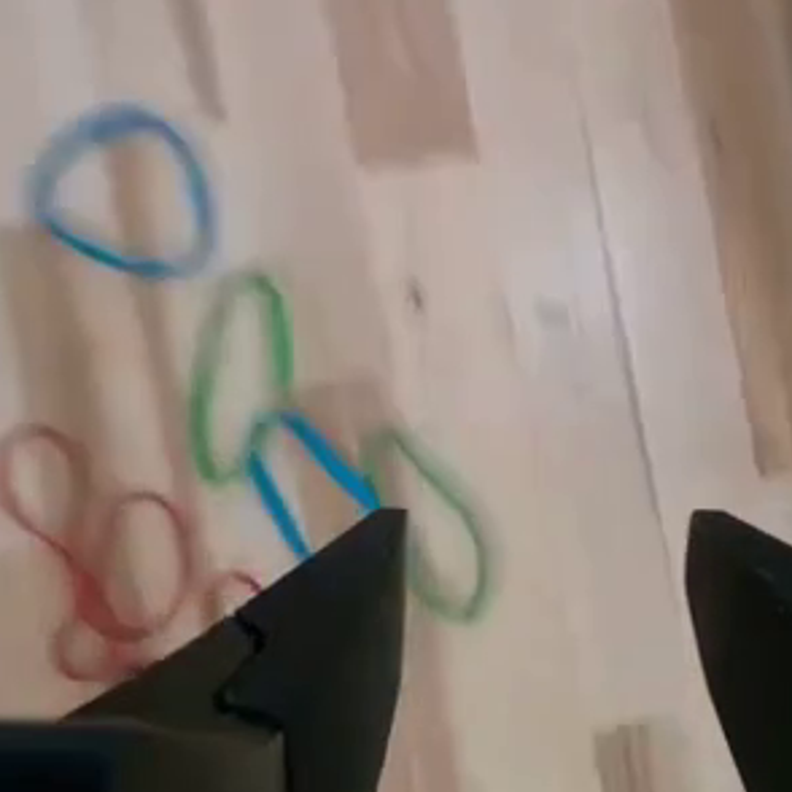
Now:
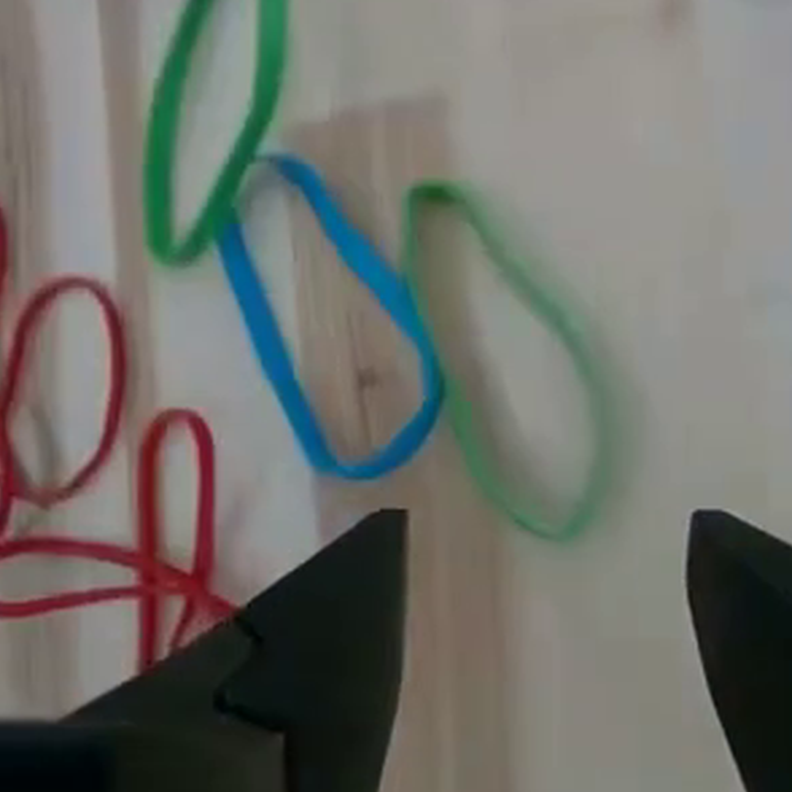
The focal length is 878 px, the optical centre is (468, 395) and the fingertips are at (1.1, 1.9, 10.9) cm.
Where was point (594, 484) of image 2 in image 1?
[481, 588]
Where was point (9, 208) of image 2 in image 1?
[80, 447]
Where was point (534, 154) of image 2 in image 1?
[437, 413]
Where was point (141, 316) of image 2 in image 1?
[194, 514]
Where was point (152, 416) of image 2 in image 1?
[211, 577]
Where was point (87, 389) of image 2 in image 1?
[160, 563]
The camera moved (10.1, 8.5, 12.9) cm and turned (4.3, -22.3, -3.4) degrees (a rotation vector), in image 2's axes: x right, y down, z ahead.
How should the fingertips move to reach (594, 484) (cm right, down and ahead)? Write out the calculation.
In image 1: (481, 588)
Lens distortion: small
With the camera's turn undone = (481, 588) rotated by (-4.3, 22.3, 3.4) degrees = (832, 690)
Disparity in x = 832 - 594 = 238 px
Pixels from centre = 832 - 468 = 364 px
Depth = (focal length · move right - pixels from centre · move ahead) / disparity = (878 · 10.1 - 364 · 12.9) / 238 = (8867.8 - 4695.6) / 238 = 4172.2 / 238 = 17.5 cm
Right of the camera = (x - centre x) · depth / focal length = (594 - 468) · 17.5 / 878 = 2.5 cm
Down from the camera = (y - centre y) · depth / focal length = (484 - 395) · 17.5 / 878 = 1.8 cm
Offset = (right, down, depth) - fingertips = (2.5, 1.8, 17.5) - (1.1, 1.9, 10.9) = (1.4, -0.1, 6.6) cm
Would closing now pinch that exact spot? no
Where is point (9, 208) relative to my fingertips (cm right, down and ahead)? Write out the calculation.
In image 1: (80, 447)
Lens distortion: small
With the camera's turn undone = (80, 447) rotated by (-4.3, 22.3, 3.4) degrees = (439, 495)
Disparity in x = 439 - 9 = 430 px
Pixels from centre = 439 - 468 = -29 px
Depth = (focal length · move right - pixels from centre · move ahead) / disparity = (878 · 10.1 - (-29) · 12.9) / 430 = (8867.8 - (-374.1)) / 430 = 9241.9 / 430 = 21.5 cm
Right of the camera = (x - centre x) · depth / focal length = (9 - 468) · 21.5 / 878 = -11.2 cm
Down from the camera = (y - centre y) · depth / focal length = (208 - 395) · 21.5 / 878 = -4.6 cm
Offset = (right, down, depth) - fingertips = (-11.2, -4.6, 21.5) - (1.1, 1.9, 10.9) = (-12.3, -6.5, 10.6) cm
Would closing now pinch that exact spot? no
